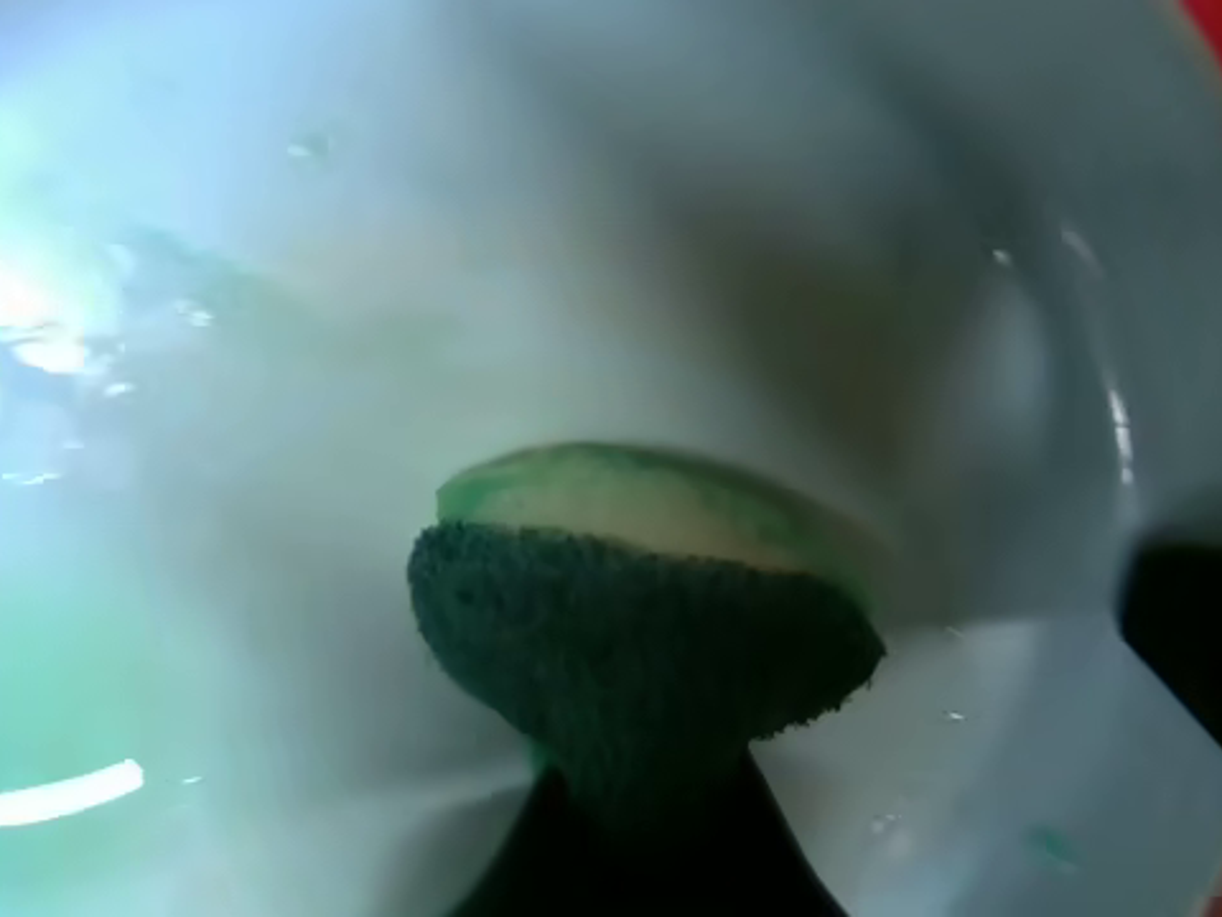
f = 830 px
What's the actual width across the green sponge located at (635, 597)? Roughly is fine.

4cm.

